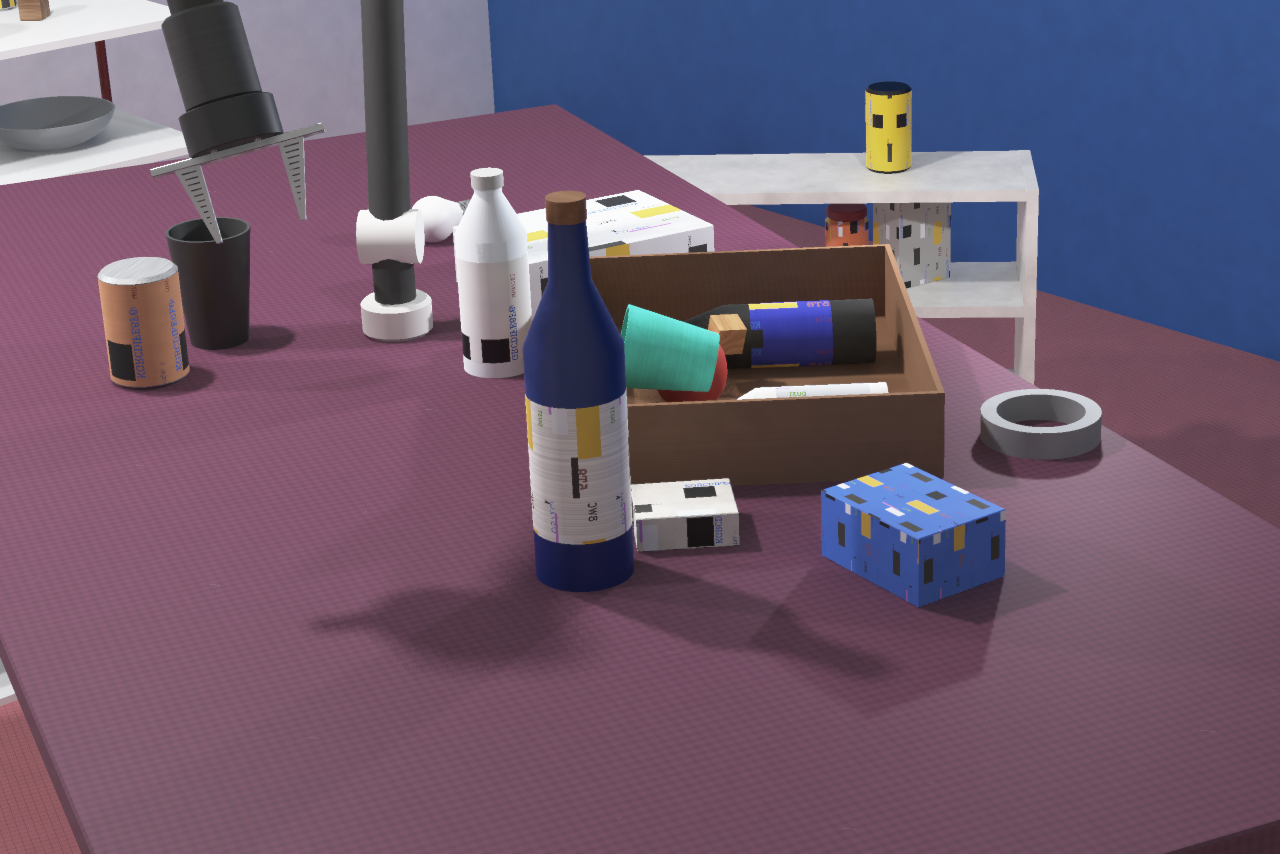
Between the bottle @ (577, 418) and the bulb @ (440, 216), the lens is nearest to the bottle.
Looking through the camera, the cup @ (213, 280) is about 2.33m away.
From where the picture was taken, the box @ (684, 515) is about 1.88m away.
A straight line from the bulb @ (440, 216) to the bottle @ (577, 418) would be 0.90m long.
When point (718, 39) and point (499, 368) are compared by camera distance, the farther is point (718, 39).
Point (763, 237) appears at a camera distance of 2.63m.
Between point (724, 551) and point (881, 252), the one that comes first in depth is point (724, 551).
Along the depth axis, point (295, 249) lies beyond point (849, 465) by 0.65m.
